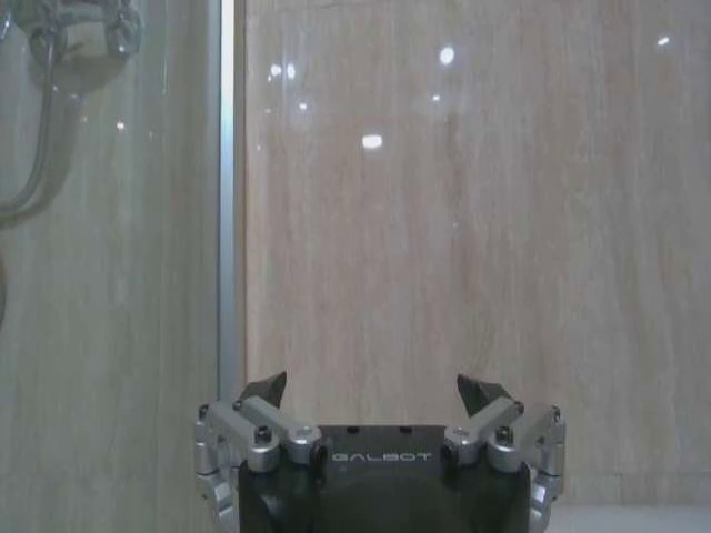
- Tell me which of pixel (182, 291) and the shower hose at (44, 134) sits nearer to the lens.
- Pixel (182, 291).
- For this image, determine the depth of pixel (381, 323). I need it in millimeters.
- Approx. 568 mm.
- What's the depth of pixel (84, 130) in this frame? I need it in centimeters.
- Approx. 57.3 cm.
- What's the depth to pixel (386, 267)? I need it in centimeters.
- Approx. 57.8 cm.
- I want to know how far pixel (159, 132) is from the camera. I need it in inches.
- Approx. 18.9 in.
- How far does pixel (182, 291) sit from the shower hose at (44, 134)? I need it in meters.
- Approx. 0.419 m.
